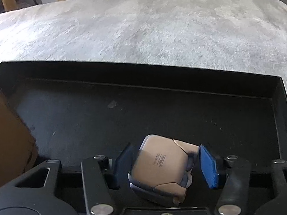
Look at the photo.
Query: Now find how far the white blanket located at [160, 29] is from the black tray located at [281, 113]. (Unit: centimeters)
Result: about 26 cm
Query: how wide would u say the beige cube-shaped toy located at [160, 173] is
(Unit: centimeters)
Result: about 3 cm
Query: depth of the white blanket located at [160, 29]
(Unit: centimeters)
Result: about 38 cm
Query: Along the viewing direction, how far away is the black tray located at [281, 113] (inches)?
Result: about 7 in
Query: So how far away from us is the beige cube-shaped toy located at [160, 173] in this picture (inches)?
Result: about 4 in
